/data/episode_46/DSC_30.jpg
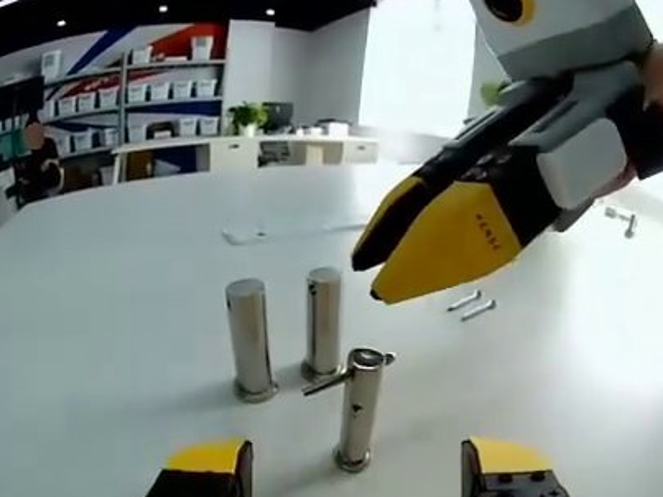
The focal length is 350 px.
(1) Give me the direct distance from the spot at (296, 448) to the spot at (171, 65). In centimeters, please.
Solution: 527.7 cm
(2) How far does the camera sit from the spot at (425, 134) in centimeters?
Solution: 343.2 cm
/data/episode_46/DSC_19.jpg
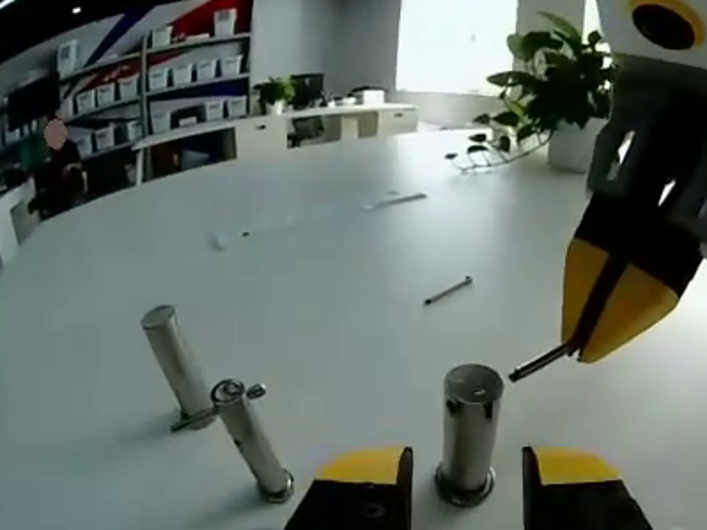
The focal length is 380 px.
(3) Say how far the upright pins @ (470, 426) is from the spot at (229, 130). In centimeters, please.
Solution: 302.7 cm
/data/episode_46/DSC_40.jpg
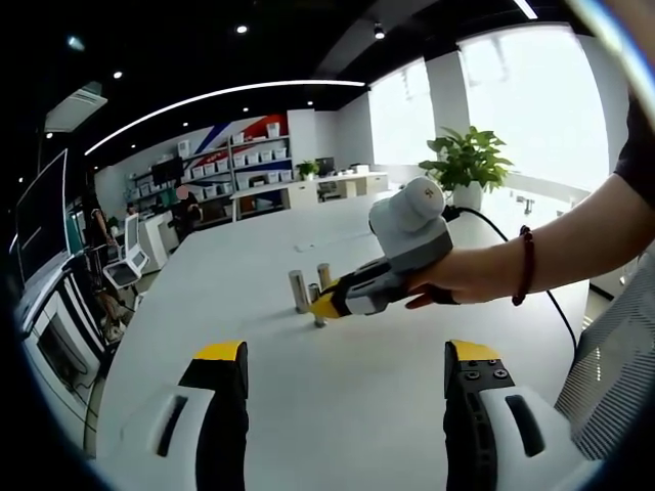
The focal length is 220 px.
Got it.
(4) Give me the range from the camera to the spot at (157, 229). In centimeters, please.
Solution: 242.1 cm
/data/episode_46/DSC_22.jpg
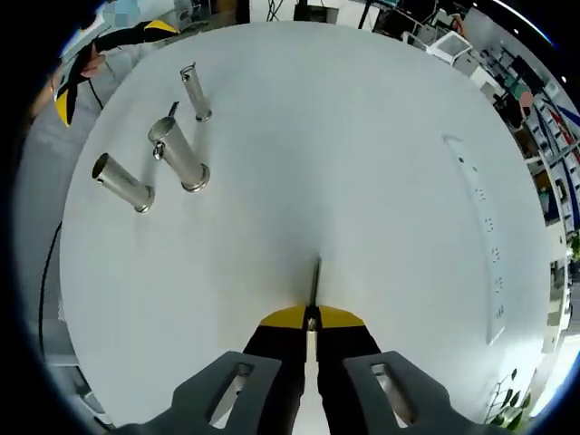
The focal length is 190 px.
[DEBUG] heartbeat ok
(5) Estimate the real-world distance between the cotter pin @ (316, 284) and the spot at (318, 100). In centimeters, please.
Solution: 18.3 cm
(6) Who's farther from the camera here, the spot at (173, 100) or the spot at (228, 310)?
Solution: the spot at (173, 100)
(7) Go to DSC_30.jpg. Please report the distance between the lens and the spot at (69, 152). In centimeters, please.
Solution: 364.7 cm
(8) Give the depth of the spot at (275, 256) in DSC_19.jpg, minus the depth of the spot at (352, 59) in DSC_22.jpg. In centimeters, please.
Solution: 14.5 cm
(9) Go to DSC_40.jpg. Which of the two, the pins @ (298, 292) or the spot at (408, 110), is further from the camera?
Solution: the spot at (408, 110)
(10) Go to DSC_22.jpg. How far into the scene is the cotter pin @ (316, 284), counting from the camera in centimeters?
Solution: 12.7 cm
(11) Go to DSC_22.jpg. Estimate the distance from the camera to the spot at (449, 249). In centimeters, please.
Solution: 14.5 cm
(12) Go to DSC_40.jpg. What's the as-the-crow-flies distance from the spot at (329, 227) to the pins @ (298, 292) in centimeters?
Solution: 43.7 cm
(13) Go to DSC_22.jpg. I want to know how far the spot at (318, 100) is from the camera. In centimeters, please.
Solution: 17.9 cm
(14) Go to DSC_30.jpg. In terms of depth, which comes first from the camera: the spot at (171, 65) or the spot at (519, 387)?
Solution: the spot at (519, 387)
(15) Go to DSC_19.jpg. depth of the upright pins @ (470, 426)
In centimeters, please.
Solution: 11.0 cm
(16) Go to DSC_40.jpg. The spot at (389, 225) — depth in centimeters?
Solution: 18.8 cm
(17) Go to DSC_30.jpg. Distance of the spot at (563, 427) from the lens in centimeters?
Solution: 15.4 cm
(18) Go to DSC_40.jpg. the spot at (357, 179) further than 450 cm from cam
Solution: no
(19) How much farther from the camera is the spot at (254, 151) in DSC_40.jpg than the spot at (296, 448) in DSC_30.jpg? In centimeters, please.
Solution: 434.6 cm
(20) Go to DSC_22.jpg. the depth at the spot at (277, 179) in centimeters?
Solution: 14.6 cm
